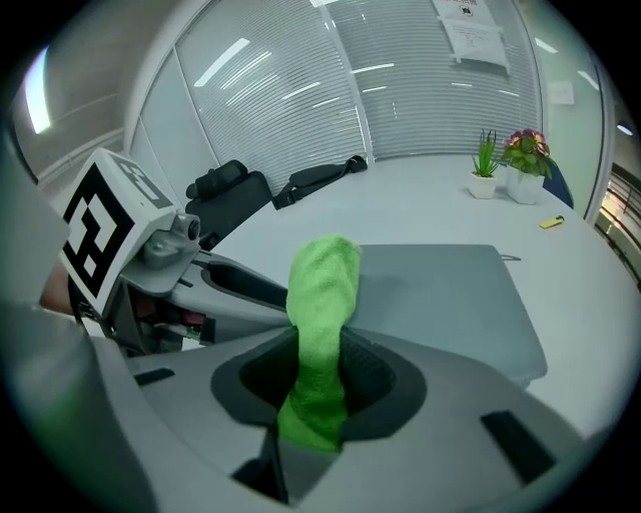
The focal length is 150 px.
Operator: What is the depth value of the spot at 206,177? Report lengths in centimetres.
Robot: 77.7
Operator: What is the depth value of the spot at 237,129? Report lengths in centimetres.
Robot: 76.8
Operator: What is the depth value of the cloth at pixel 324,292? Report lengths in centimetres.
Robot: 10.5
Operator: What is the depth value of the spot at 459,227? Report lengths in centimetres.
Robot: 17.3
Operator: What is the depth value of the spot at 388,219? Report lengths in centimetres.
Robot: 24.2
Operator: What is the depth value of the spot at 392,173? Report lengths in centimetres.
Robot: 45.5
